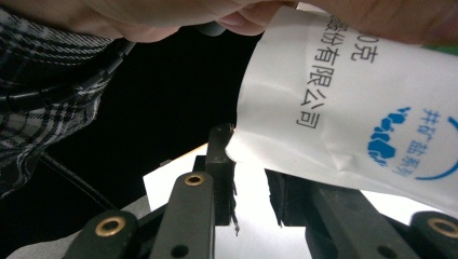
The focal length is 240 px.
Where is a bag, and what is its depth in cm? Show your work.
Pixel: (345, 108)
Edge pixels: (340, 185), (378, 38)
Span in the image = √((378 − 340)² + (185 − 38)²) = 152 px
Physical span ≈ 4.0 cm
Depth = focal length × physical span ÷ span in the image = 240 × 4.0 ÷ 152 = 6.3 cm
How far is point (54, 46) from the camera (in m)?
0.13
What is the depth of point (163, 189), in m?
0.34
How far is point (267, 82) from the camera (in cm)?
6.6
